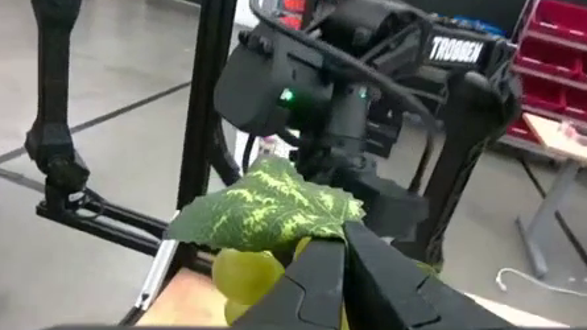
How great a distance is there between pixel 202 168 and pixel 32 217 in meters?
1.77

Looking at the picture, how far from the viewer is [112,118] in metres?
3.11

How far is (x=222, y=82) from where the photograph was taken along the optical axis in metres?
0.32

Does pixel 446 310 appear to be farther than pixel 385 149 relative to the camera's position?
No

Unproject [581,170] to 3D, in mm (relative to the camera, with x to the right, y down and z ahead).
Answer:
(2881, 60, 4224)

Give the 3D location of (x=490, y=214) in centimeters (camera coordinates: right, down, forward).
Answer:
(141.4, 35.6, 305.2)

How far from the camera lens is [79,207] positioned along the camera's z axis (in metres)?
0.75

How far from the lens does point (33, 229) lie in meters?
1.93

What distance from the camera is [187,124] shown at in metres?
0.61

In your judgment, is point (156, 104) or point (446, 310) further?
point (156, 104)

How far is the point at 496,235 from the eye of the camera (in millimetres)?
2789

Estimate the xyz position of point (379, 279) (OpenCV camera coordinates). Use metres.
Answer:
(0.015, 0.019, 0.072)

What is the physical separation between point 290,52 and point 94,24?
18.676ft

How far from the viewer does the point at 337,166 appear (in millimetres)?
338

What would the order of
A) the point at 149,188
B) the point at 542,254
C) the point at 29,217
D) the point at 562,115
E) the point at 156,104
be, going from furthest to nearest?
the point at 562,115
the point at 156,104
the point at 542,254
the point at 149,188
the point at 29,217

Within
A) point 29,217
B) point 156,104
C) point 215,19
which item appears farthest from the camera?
point 156,104

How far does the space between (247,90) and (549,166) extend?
4.72 meters

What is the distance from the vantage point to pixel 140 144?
2.85 m

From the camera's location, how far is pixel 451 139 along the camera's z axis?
21.39 inches

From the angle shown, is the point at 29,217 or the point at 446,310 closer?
the point at 446,310

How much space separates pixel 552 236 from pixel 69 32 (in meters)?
3.22

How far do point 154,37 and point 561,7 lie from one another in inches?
170.77

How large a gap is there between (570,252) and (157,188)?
266.8 centimetres
